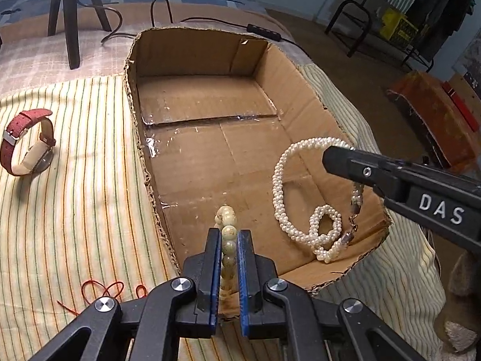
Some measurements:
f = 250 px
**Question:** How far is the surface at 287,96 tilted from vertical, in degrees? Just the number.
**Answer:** 7

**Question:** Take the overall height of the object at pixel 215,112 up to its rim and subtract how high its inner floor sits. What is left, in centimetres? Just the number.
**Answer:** 5.5

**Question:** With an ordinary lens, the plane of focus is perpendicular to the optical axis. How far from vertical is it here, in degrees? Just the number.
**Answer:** 54

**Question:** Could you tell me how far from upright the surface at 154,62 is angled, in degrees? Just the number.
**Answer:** 8

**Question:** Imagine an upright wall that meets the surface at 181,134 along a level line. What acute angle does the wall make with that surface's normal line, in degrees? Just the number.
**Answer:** 3

